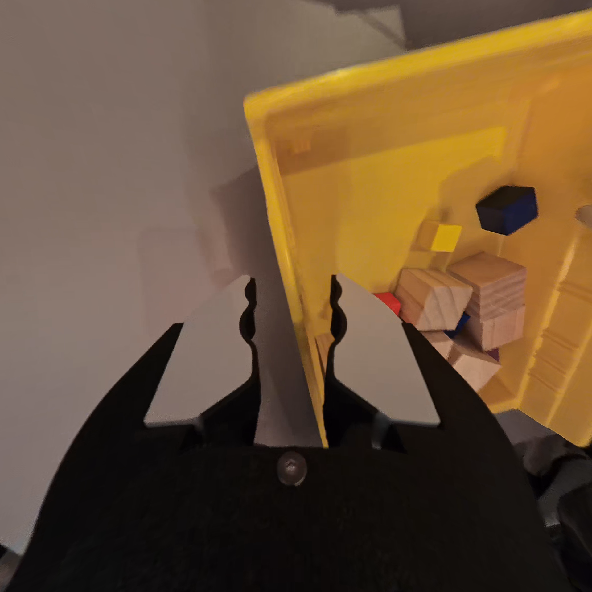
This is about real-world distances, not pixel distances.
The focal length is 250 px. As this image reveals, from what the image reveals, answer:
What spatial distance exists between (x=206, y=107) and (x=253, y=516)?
0.638ft

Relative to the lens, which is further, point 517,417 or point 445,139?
point 517,417

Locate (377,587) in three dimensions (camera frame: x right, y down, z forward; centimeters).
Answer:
(1.2, 4.3, 3.6)

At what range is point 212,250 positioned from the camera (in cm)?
19.2

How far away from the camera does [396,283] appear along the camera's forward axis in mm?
230

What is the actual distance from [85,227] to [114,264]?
0.030 metres

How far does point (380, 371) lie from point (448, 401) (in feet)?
0.060

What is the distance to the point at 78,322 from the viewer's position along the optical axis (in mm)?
203

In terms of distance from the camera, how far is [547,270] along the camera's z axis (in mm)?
197

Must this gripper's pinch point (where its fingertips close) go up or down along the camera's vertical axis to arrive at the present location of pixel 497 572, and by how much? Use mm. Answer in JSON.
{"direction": "down", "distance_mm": 51}

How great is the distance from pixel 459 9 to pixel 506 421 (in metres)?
0.466

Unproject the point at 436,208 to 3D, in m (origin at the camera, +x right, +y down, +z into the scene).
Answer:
(0.114, -0.071, 0.202)

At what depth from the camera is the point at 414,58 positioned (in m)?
0.075

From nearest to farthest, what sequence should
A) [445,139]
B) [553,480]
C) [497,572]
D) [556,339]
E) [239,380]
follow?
[497,572]
[239,380]
[445,139]
[556,339]
[553,480]

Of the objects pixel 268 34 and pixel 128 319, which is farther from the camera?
pixel 128 319

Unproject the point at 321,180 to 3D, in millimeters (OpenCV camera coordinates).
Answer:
(19, -84, 180)

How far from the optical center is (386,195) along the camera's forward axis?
0.191 metres

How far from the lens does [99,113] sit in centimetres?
14.6

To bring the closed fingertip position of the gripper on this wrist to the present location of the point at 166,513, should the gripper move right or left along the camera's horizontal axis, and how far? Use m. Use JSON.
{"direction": "left", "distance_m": 0.021}

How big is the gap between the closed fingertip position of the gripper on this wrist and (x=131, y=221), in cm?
12.6

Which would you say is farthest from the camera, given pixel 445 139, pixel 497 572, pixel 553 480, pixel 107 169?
pixel 553 480

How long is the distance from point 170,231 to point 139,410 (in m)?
0.150

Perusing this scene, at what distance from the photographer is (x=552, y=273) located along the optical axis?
19.4cm

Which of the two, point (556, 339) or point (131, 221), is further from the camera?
point (556, 339)

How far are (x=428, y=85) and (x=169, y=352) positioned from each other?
13.7cm

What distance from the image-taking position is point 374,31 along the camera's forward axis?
147mm

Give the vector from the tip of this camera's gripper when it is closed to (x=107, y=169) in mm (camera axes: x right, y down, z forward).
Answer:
(-120, -72, 16)
